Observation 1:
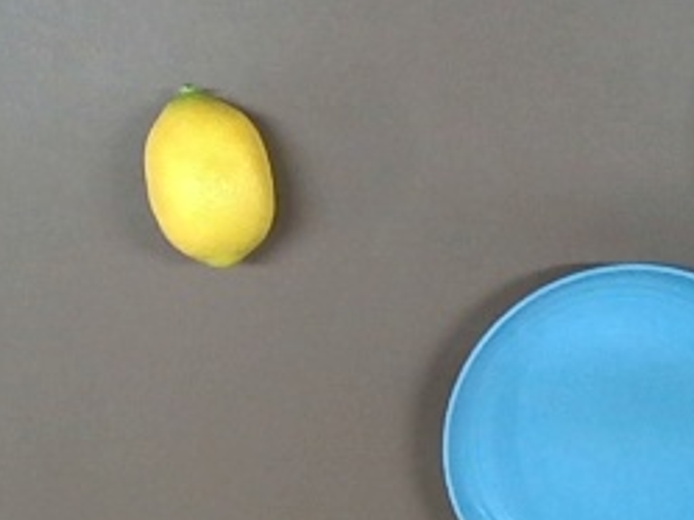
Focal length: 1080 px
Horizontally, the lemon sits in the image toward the left.
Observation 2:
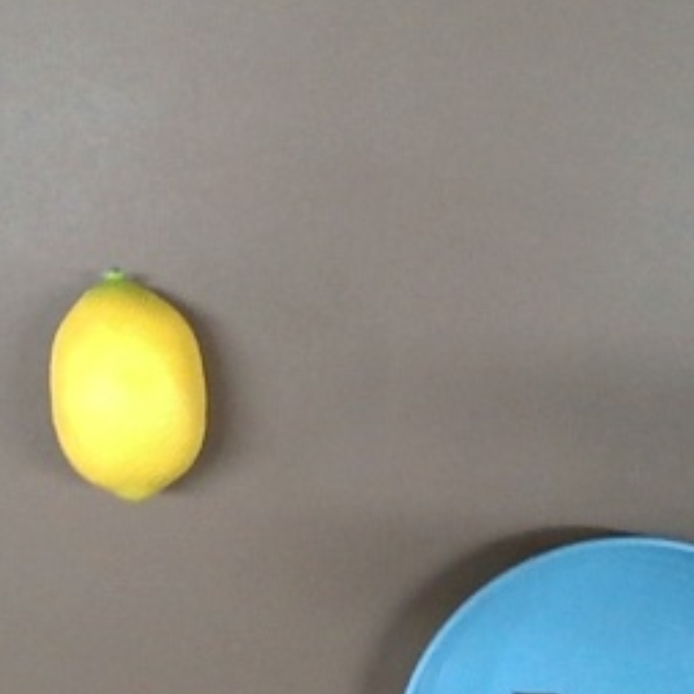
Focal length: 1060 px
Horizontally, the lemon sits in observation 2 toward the left.
